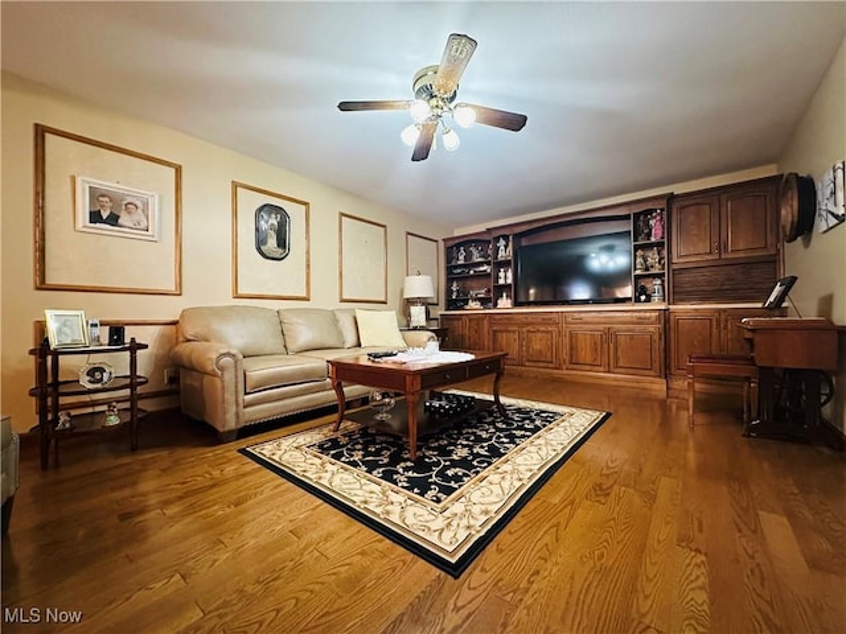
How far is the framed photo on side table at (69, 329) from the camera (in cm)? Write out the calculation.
Endpoints: (46, 329), (87, 329)
Physical size ≈ 24.2 cm
Size in the image = 87 − 46 = 41 px
Focal length ≈ 340 px
Distance = focal length × physical size ÷ size in the image = 340 × 24.2 ÷ 41 = 200.7 cm
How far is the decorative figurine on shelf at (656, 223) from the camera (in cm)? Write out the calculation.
Endpoints: (656, 210), (657, 240)
Physical size ≈ 35.4 cm
Size in the image = √((657 − 656)² + (240 − 210)²) = 30 px
Distance = focal length × physical size ÷ size in the image = 340 × 35.4 ÷ 30 = 401.2 cm
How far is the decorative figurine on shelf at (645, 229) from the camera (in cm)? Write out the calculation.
Endpoints: (644, 213), (643, 241)
Physical size ≈ 33.2 cm
Size in the image = √((644 − 643)² + (241 − 213)²) = 28 px
Distance = focal length × physical size ÷ size in the image = 340 × 33.2 ÷ 28 = 403.1 cm
